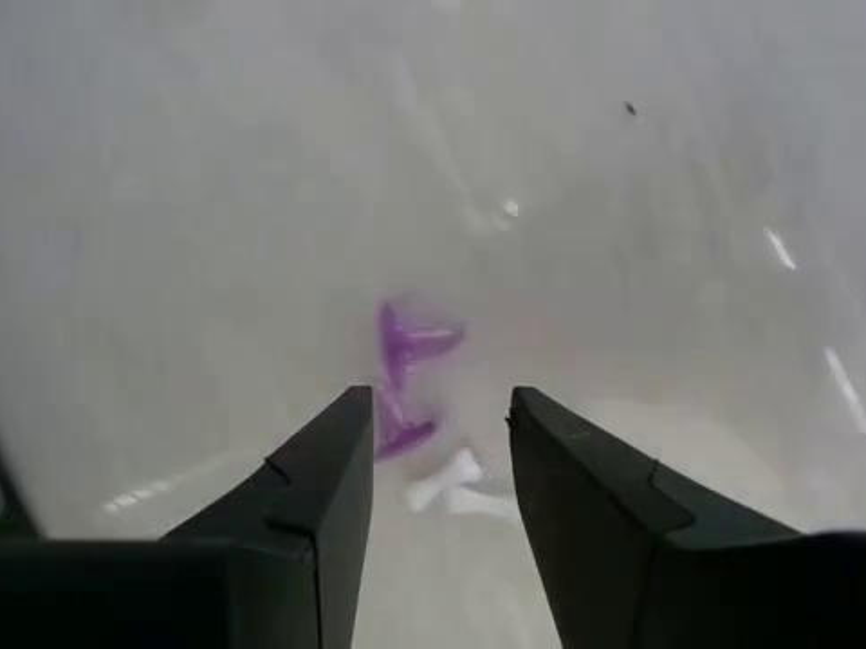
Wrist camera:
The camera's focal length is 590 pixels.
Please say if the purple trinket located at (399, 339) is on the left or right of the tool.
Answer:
left
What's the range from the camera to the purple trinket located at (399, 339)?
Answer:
roughly 16.5 cm
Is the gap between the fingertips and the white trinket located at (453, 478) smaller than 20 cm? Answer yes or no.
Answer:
yes
